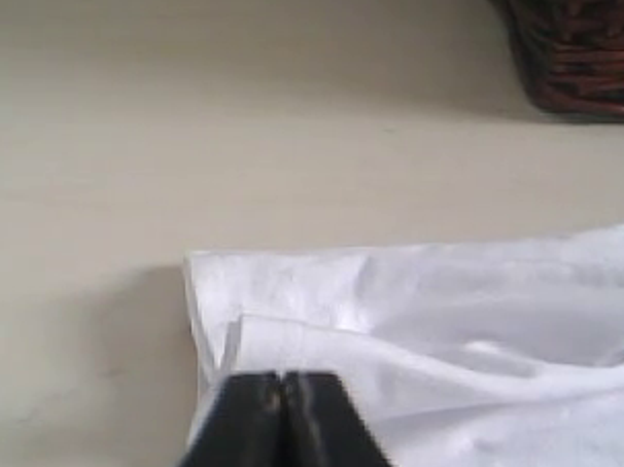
Input: From the camera, how far is pixel (178, 309)? Report lengths in mm. Use a full sentence.
Output: Pixel (178, 309) has a depth from the camera of 391 mm.
Input: Need depth of pixel (561, 389) from the camera. Report lengths in mm. Use a full sentence.
Output: Along the camera's viewing axis, pixel (561, 389) is 357 mm out.
Input: I'd like the distance from the camera to pixel (480, 424). Report lengths in mm. Use a full sentence.
Output: Looking through the camera, pixel (480, 424) is about 347 mm away.
Input: distance camera pixel (550, 227)
Report lengths in mm. Use a full sentence.
Output: Measured from the camera, pixel (550, 227) is 438 mm away.
Input: Please report the distance between the lens and pixel (316, 280). Report lengths in mm. Use a full sentence.
Output: The camera's distance to pixel (316, 280) comes out to 407 mm.
Input: distance camera pixel (215, 13)
Report lengths in mm. Use a full sentence.
Output: Pixel (215, 13) has a depth from the camera of 598 mm.
Input: Estimate how far from the lens pixel (145, 426) is. Report lengths in mm. Use a full sentence.
Output: Relative to the camera, pixel (145, 426) sits at a depth of 346 mm.
